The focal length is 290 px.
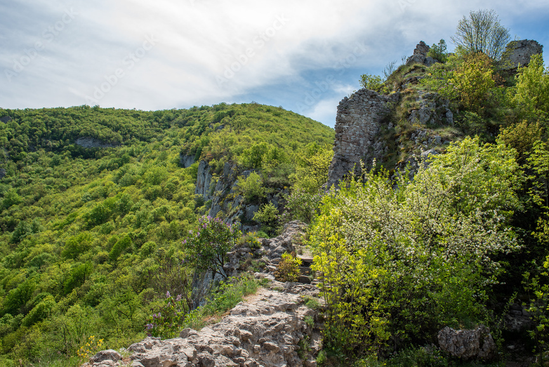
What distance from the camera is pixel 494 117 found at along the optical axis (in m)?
16.5

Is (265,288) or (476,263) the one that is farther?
(265,288)

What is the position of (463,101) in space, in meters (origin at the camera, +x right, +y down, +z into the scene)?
(11.87, -5.13, 17.76)

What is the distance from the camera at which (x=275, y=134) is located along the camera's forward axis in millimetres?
64007

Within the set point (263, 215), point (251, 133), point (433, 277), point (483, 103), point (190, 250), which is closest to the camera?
point (433, 277)

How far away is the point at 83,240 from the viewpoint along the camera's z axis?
6470 centimetres

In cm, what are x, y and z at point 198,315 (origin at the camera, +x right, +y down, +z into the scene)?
(-201, 356, 806)

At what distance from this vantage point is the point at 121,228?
67.2m

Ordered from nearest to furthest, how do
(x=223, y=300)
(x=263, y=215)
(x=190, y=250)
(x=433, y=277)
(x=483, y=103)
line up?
1. (x=433, y=277)
2. (x=223, y=300)
3. (x=190, y=250)
4. (x=483, y=103)
5. (x=263, y=215)

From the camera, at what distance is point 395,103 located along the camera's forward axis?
21585 mm

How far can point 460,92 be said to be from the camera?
18054 mm

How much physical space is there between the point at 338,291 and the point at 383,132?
15.4m

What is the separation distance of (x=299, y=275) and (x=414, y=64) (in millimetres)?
22515

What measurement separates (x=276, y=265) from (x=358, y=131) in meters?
12.7

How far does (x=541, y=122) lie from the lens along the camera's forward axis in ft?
46.1

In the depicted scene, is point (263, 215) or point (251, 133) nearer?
point (263, 215)

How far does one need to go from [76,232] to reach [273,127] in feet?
173

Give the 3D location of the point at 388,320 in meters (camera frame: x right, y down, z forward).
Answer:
(3.06, 3.66, 7.73)

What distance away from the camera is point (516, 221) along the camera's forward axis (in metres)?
10.5

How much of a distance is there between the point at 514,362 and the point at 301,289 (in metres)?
6.52

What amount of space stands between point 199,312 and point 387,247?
572 centimetres

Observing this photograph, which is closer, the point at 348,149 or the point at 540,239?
the point at 540,239

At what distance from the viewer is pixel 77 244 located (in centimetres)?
6393
